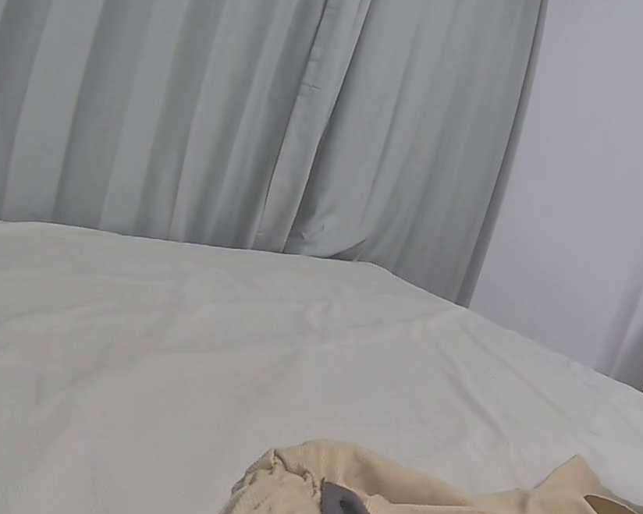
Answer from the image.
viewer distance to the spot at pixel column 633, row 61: 1710 millimeters
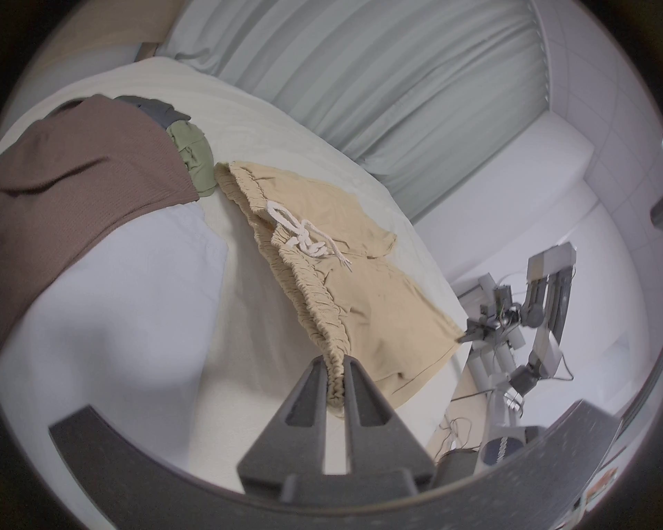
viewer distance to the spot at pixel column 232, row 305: 156 millimeters
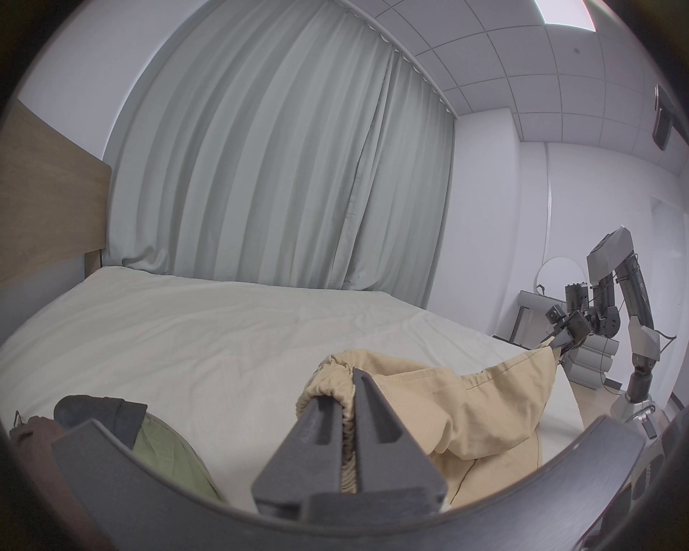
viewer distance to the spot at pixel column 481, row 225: 1779 millimeters
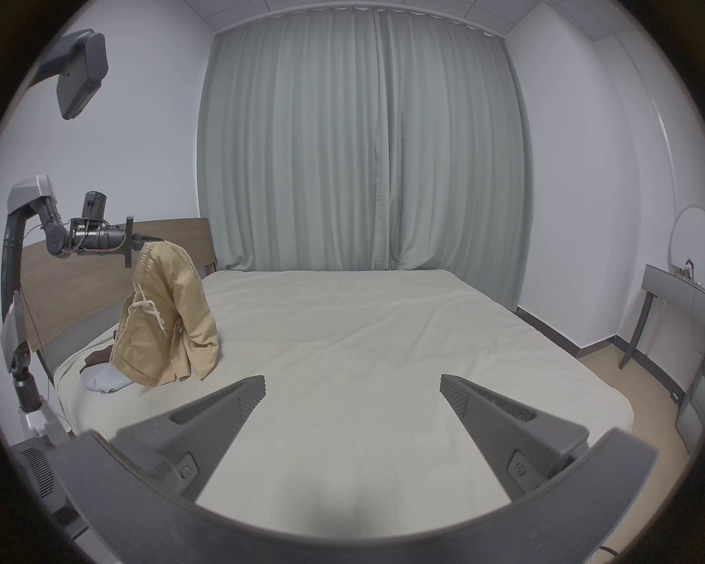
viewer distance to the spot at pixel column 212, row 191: 1240 millimeters
